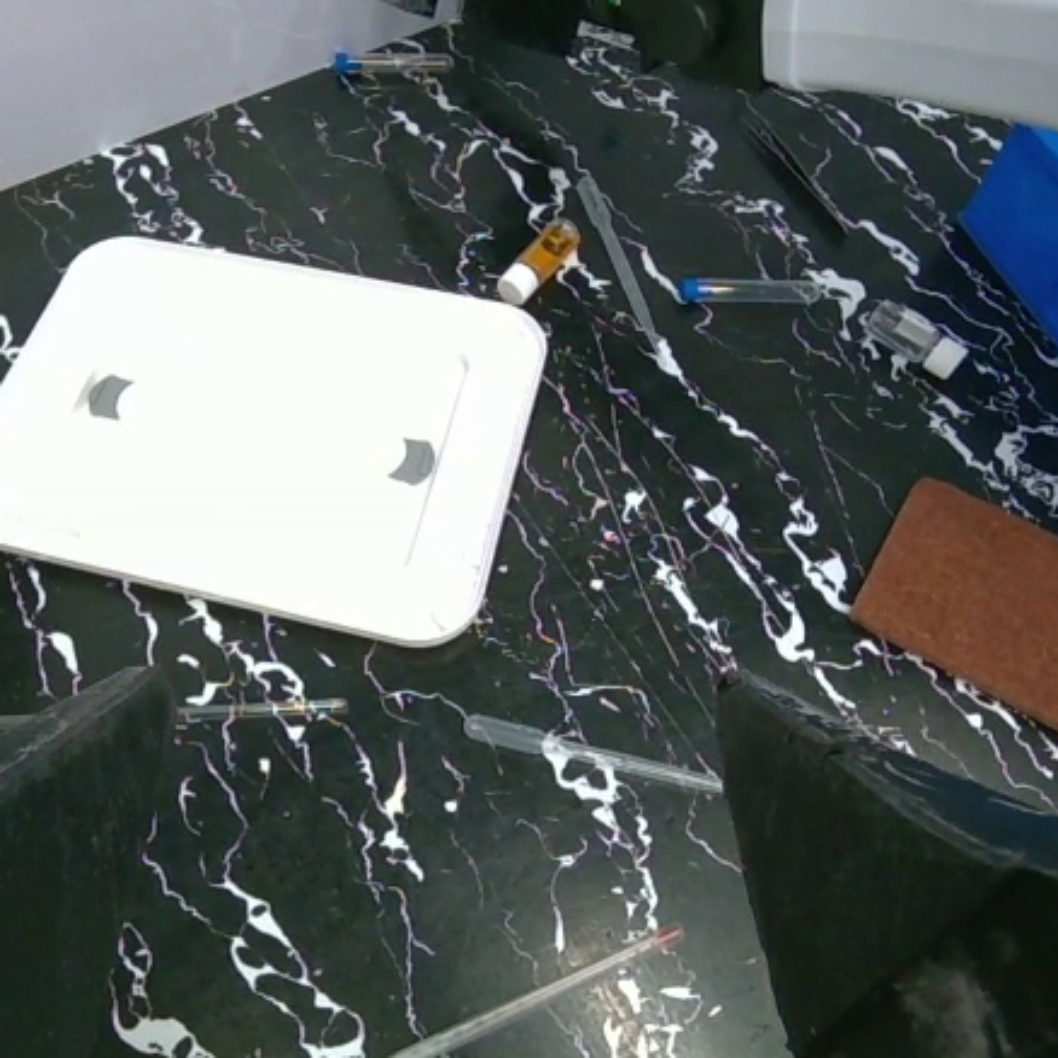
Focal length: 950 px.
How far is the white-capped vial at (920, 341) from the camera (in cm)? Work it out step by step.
Real size ≈ 5.8 cm
Endpoints: (874, 313), (958, 364)
Size in pixels = sqrt((958 - 874)^2 + (364 - 313)^2) = 98 px
Depth = focal length * real size / size in pixels = 950 * 5.8 / 98 = 56.2 cm
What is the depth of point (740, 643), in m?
0.472
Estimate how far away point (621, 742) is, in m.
0.450
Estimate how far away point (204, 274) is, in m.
0.569
